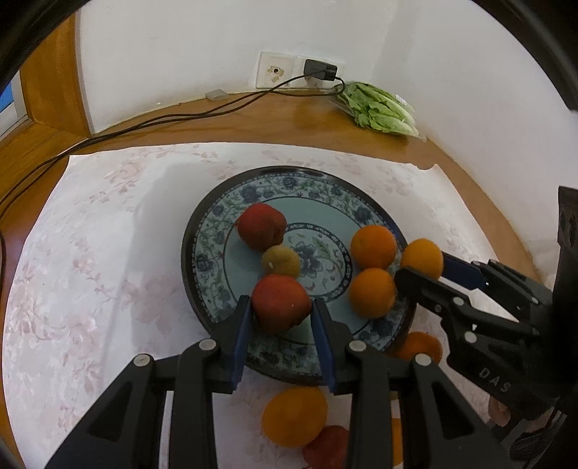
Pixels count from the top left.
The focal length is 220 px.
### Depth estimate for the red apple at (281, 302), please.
4.2in

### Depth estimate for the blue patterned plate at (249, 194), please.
7.0in

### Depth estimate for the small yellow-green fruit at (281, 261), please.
5.2in

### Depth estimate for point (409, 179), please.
10.8in

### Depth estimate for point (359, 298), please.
5.1in

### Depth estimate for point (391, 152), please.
13.0in

